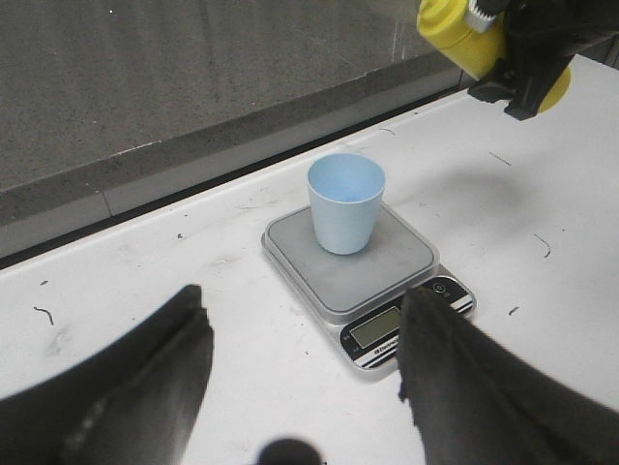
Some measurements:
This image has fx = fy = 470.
- Estimate the distance between the camera and point 464,432. Give it in m.
- Somewhere near 0.084 m.
- Tell me the distance from the viewpoint to point 240,311. Give it in m.
- Roughly 0.479 m.
- camera to point 554,322 distance pls
Give it in m.
- I'd say 0.467 m.
- How far away does point 355,163 sit from the point where this was shot? Give it in m.
- Roughly 0.471 m from the viewpoint.
- Distance of point 468,243 from the lens? Give it in m.
- The camera is 0.547 m from point 468,243.
- I need to know: is point 521,239 over 0.23 m from the camera?
- yes
